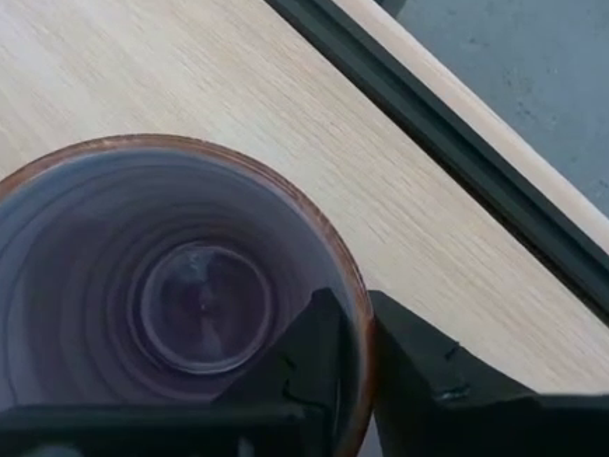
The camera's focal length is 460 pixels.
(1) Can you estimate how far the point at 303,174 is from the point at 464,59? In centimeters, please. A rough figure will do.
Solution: ~110 centimeters
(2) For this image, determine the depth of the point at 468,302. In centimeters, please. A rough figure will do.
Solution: I'd estimate 20 centimeters.
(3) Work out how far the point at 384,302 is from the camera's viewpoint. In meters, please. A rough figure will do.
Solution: That's 0.10 meters.
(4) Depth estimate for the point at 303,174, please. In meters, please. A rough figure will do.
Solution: The camera is 0.19 meters from the point at 303,174.
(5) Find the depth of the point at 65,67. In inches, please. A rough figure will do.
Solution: It's 7 inches away.
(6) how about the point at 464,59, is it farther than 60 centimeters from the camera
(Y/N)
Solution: Y
